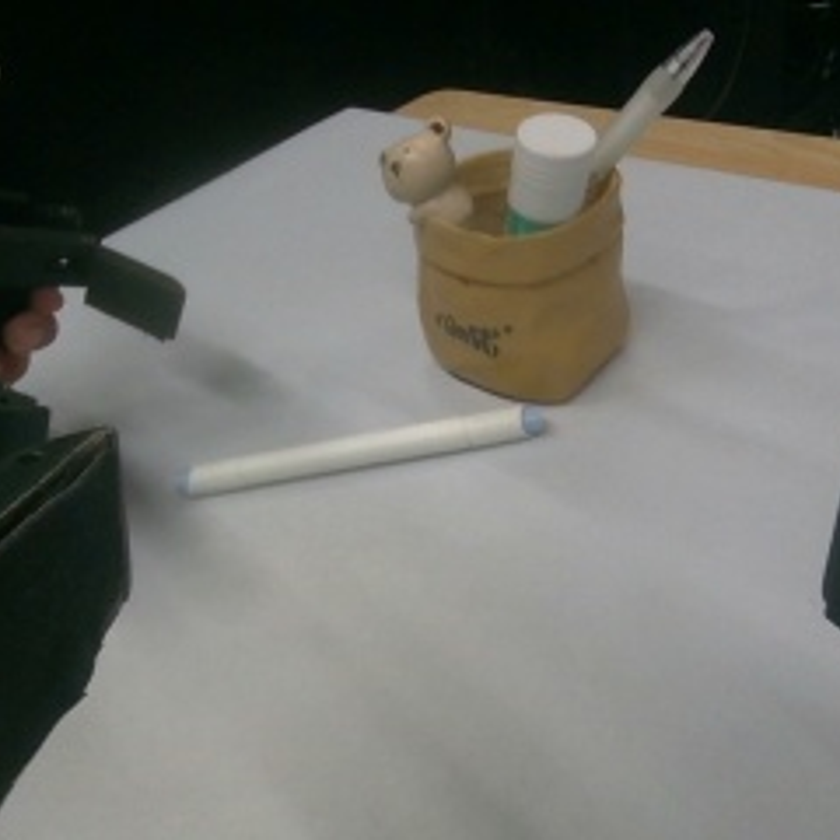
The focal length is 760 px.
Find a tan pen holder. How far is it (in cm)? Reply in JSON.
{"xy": [526, 313], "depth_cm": 27.3}
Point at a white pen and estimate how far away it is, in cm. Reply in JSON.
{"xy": [509, 425], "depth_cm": 28.5}
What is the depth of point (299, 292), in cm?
41.6
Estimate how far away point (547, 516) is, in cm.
26.0
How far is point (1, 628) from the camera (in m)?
0.065
